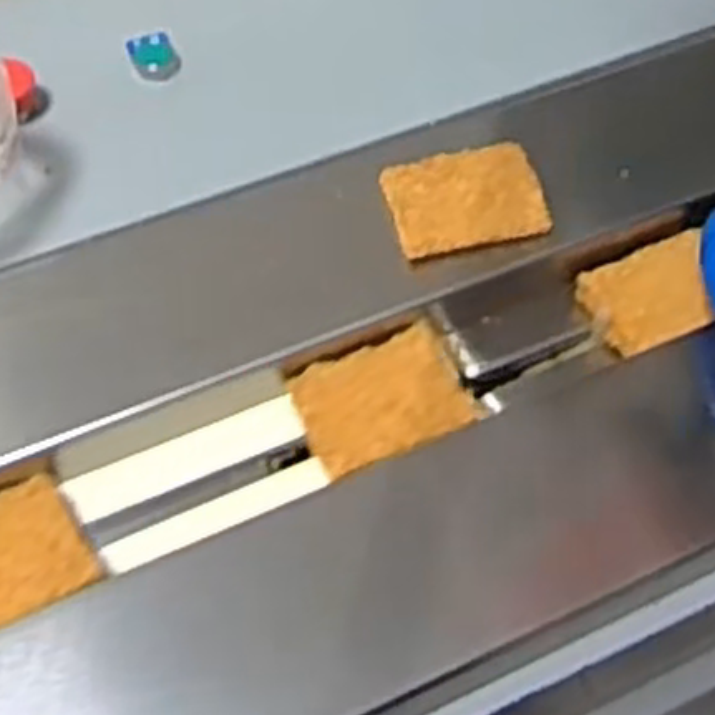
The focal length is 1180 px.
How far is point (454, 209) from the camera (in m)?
0.694
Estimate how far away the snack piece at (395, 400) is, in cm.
65.8
